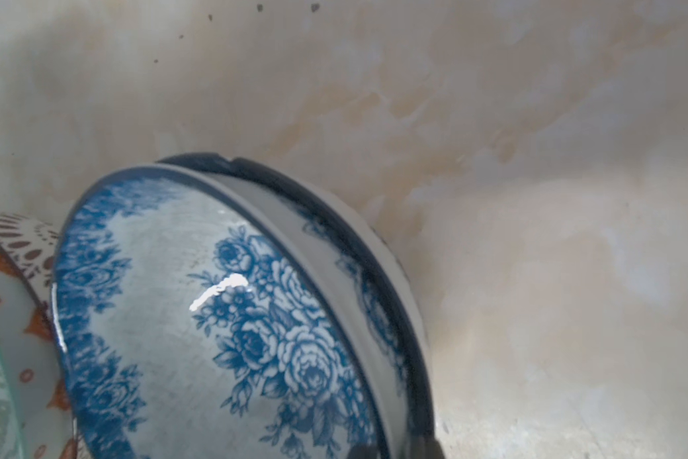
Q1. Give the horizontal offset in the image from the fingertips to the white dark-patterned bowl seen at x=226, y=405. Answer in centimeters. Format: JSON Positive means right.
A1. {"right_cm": -5.2}

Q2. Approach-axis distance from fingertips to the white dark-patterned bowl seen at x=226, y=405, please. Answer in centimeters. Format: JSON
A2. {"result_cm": 3.5}

